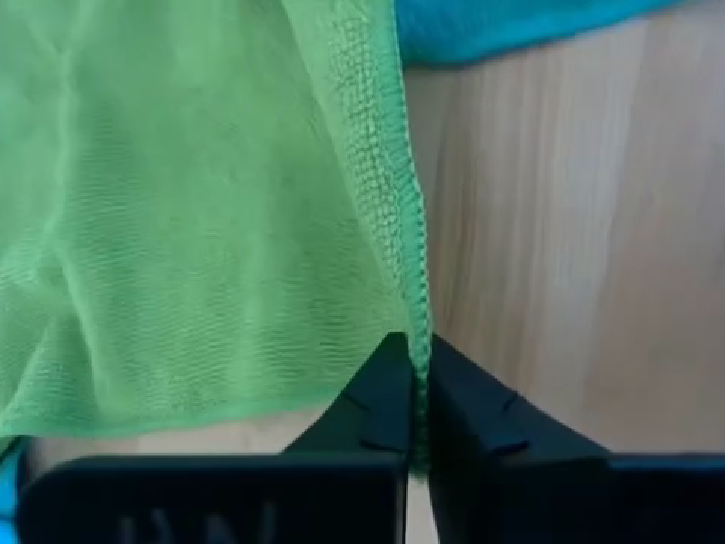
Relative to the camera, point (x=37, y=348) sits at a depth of 7.4 inches.
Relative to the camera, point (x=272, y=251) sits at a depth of 6.0 inches.
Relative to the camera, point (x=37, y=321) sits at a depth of 7.4 inches.
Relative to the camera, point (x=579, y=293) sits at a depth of 4.8 inches.
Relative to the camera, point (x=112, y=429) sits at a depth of 6.8 inches.
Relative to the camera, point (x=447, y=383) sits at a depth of 3.1 inches.
